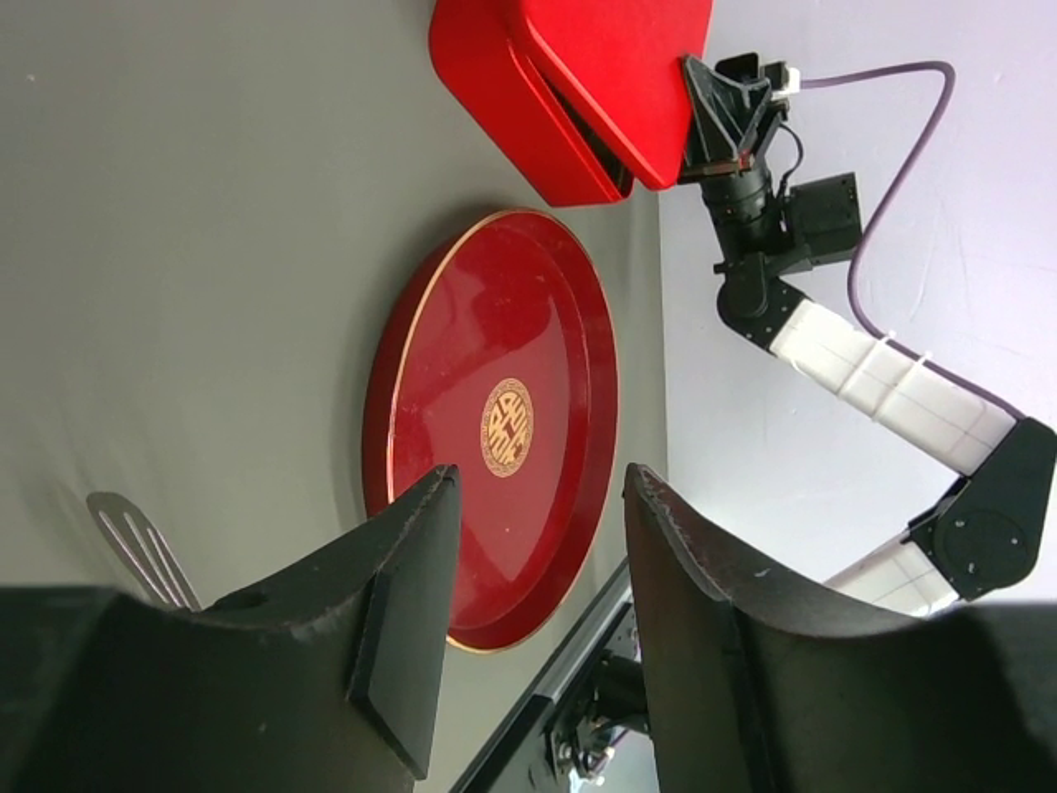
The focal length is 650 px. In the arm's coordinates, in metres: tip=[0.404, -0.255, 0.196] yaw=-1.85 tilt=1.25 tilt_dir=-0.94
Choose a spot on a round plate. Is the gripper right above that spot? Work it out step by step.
Round plate: pixel (492, 379)
Spot straight below the gripper: (126, 445)
Offset right in the picture ≈ 0.242 m
Offset up in the picture ≈ 0.024 m
Picture right, in the arm's axes = (cos(yaw), sin(yaw)) = (cos(-1.85), sin(-1.85)) = (-0.276, -0.961)
Picture up, in the arm's axes = (-sin(yaw), cos(yaw)) = (0.961, -0.276)
Move = offset right * picture right + offset up * picture up = 0.242 * (-0.276, -0.961) + 0.024 * (0.961, -0.276) = (-0.044, -0.239) m
New position = tip + move = (0.404, -0.255) + (-0.044, -0.239) = (0.360, -0.494) m
Length of the move = sqrt((-0.044)^2 + (-0.239)^2) = 0.243 m
Lined up (within 0.02 m)? 0.243 >= 0.02, so no
